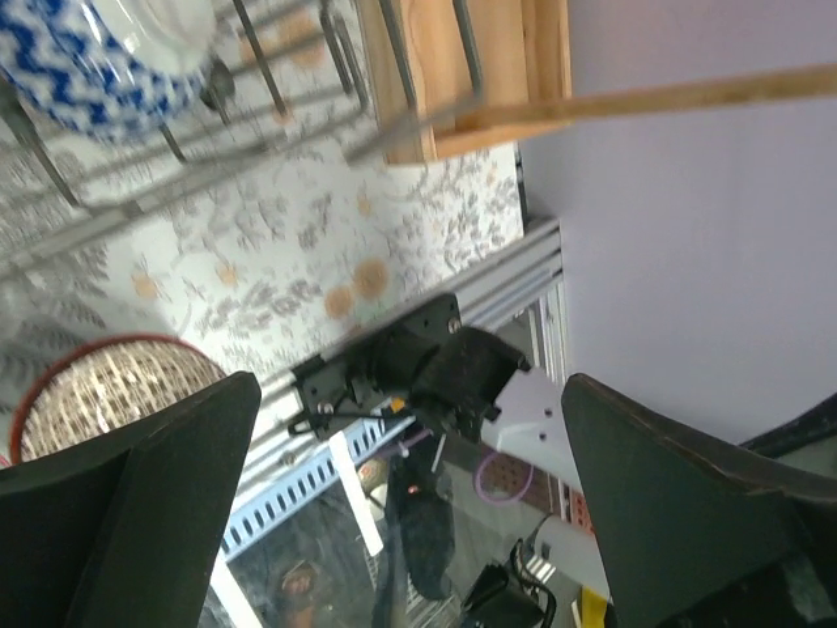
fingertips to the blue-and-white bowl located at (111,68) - 19.5 cm.
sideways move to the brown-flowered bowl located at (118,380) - 16.5 cm to the left.
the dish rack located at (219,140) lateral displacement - 14.2 cm to the left.
